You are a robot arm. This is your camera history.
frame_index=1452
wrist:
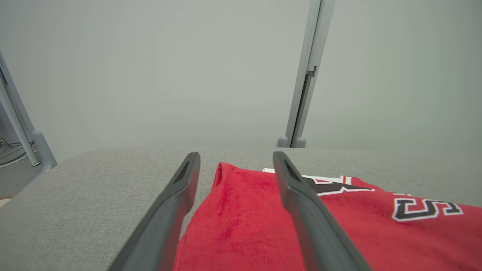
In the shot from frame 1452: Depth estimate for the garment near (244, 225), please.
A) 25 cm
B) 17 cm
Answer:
B) 17 cm
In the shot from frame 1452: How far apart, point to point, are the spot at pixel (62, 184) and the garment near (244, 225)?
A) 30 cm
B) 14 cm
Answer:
A) 30 cm
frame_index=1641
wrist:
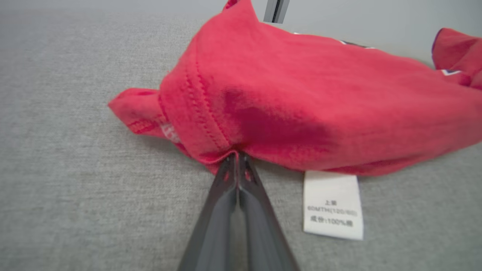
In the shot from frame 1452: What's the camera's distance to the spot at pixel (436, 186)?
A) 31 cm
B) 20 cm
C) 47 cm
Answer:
A) 31 cm
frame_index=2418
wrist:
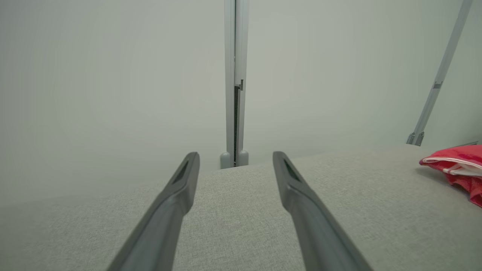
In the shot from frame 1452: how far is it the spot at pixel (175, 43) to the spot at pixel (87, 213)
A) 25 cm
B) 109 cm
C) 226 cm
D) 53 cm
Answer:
D) 53 cm
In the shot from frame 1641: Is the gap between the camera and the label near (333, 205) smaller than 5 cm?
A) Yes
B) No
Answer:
B) No
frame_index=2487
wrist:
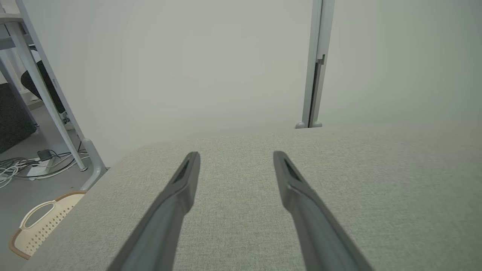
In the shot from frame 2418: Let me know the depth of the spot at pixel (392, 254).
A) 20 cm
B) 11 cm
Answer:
A) 20 cm
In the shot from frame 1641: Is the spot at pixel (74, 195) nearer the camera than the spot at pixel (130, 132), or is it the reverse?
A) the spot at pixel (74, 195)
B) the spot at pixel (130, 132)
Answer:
A) the spot at pixel (74, 195)
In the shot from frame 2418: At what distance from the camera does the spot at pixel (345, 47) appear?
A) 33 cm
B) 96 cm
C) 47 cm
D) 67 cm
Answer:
D) 67 cm
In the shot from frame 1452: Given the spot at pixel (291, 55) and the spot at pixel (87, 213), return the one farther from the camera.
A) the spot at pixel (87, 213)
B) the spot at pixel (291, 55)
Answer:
B) the spot at pixel (291, 55)
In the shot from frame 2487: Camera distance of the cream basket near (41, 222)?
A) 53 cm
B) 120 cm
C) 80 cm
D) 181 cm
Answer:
A) 53 cm
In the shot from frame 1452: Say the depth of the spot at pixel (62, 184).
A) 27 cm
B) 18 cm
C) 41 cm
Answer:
A) 27 cm
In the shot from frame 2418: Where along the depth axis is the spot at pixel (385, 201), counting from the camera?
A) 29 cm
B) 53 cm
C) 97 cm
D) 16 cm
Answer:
A) 29 cm
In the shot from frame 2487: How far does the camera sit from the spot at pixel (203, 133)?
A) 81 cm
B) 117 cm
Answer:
A) 81 cm
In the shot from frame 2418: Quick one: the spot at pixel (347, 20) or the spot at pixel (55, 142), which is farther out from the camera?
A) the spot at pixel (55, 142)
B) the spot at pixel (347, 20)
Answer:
B) the spot at pixel (347, 20)
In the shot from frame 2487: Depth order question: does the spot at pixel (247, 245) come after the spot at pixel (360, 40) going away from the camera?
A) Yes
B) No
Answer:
B) No
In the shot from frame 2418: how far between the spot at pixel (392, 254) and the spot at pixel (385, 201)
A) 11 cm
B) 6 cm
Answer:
A) 11 cm
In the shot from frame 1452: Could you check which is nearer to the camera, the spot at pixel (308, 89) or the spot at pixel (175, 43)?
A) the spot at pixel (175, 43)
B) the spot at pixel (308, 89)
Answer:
A) the spot at pixel (175, 43)
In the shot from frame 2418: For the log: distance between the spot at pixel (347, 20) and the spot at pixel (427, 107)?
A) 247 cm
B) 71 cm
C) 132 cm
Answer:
B) 71 cm
